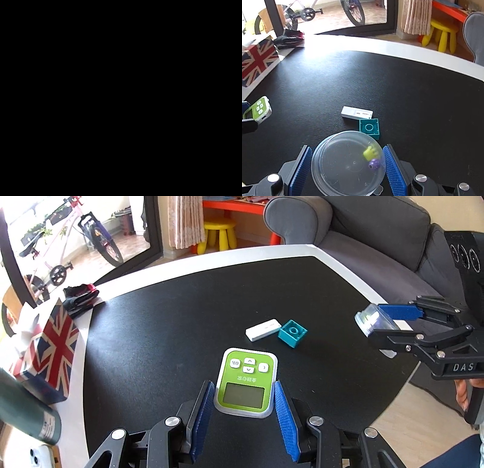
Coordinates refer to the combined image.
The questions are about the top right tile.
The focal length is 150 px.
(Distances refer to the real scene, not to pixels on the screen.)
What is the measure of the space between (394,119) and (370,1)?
272.1 centimetres

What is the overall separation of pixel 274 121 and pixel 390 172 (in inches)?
11.03

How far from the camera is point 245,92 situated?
0.358 meters

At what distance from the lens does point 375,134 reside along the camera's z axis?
0.777 feet

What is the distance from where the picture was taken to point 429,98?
1.044 ft

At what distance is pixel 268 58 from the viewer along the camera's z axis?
0.425 meters

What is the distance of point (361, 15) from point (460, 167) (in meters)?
1.812

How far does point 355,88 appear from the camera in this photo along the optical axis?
0.343m

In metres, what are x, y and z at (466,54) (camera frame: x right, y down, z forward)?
(1.064, -0.456, 1.266)

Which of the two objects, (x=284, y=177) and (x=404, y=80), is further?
(x=404, y=80)

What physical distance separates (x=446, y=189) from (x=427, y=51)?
0.461 m

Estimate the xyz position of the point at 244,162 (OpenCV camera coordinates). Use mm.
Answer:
(-233, 124, 218)

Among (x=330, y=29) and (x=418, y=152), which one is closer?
(x=418, y=152)

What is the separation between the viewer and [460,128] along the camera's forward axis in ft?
0.860

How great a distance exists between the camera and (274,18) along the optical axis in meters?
1.035

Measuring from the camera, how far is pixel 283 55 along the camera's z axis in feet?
1.562
